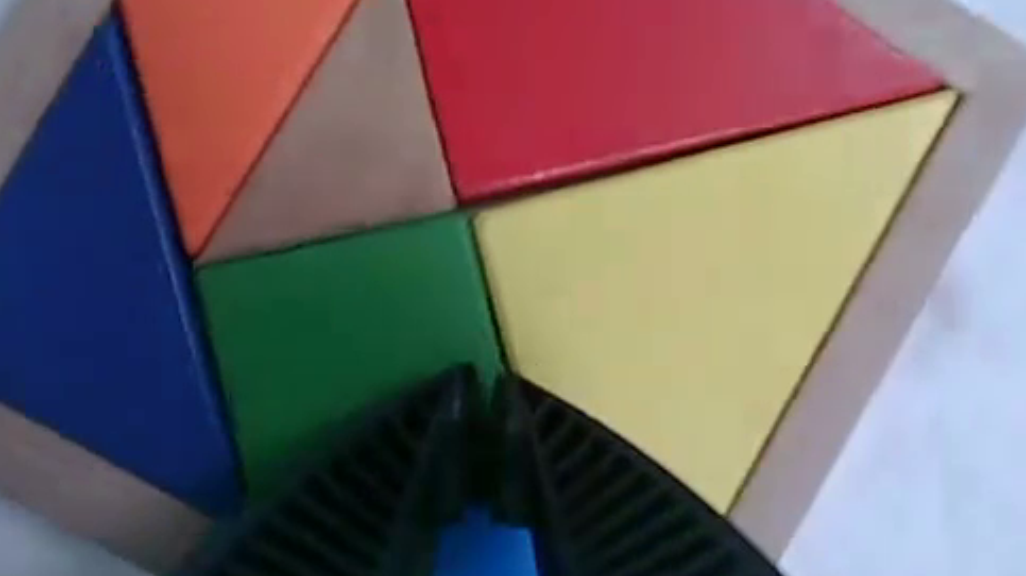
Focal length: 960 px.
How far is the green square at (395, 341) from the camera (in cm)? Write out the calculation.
Actual span ≈ 3.6 cm
Edge pixels: (222, 384), (491, 318)
Span in the image = sqrt((491 - 222)^2 + (384 - 318)^2) = 277 px
Distance from the camera = focal length * actual span / span in the image = 960 * 3.6 / 277 = 12.5 cm
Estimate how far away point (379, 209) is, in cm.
12.6
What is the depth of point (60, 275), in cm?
12.3
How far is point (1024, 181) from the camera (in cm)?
14.3
